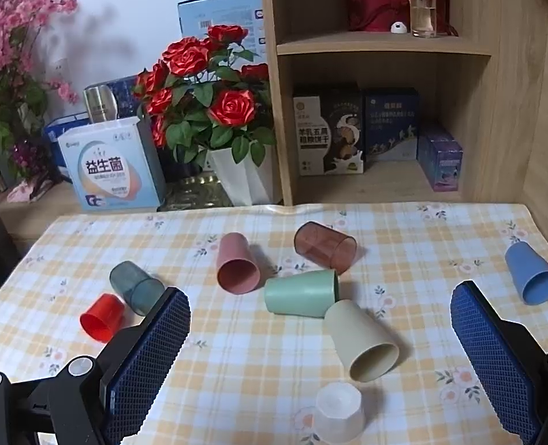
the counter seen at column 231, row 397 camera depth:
43.6cm.
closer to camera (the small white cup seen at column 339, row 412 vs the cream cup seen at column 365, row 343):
The small white cup.
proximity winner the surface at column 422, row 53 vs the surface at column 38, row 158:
The surface at column 422, row 53.
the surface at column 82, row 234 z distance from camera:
81.5cm.
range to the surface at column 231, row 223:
77.6cm.
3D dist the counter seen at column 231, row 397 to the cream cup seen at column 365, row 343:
19.2cm.
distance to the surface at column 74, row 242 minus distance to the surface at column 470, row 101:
12.3cm.
